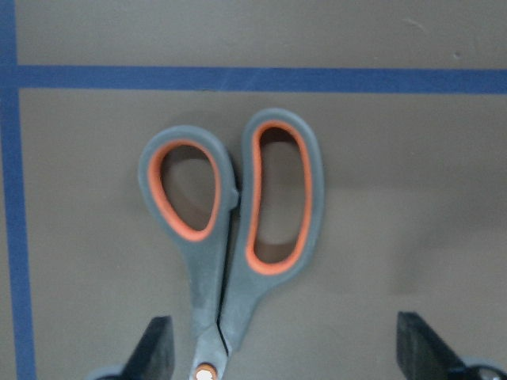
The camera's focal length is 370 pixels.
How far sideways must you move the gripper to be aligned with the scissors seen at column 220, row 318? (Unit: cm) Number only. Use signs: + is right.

-2.8

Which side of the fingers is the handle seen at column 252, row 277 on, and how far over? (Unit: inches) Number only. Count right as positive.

-0.5

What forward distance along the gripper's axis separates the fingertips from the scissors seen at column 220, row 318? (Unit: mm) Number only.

5

